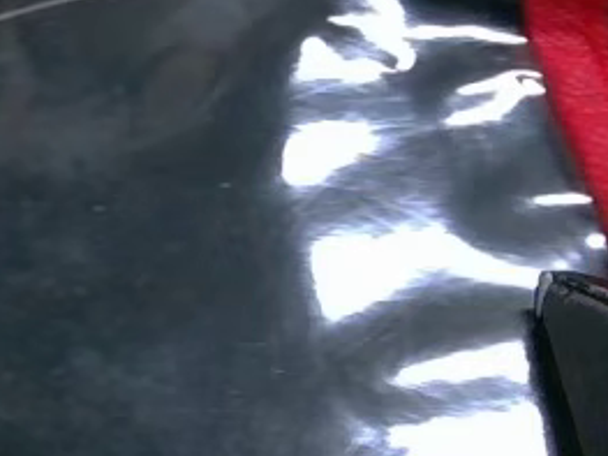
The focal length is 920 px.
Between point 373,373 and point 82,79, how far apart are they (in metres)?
0.06

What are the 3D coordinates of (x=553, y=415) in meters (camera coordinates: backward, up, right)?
(-0.099, -0.019, 0.025)

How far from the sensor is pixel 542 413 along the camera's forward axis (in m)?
0.10

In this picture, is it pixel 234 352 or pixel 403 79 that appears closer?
pixel 234 352

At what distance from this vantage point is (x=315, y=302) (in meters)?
0.11

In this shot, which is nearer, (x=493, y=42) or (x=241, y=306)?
(x=241, y=306)

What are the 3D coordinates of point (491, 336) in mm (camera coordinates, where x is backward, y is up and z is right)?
(-110, -12, 21)

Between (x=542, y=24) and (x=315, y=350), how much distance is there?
0.06 metres

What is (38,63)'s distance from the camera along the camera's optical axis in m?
0.14

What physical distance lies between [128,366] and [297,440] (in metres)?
0.02

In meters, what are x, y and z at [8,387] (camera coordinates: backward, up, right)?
(-0.103, -0.019, -0.034)

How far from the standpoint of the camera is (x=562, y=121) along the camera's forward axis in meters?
0.12

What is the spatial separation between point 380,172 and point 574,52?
0.102 ft

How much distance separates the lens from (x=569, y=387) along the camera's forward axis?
98 mm

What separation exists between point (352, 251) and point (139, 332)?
2.7 cm

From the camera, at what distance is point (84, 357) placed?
0.11m

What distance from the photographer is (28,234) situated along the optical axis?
11.7cm

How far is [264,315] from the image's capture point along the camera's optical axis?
10.9cm

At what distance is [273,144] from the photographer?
0.401 ft

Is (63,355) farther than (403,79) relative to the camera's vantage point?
No

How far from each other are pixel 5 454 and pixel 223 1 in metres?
0.07
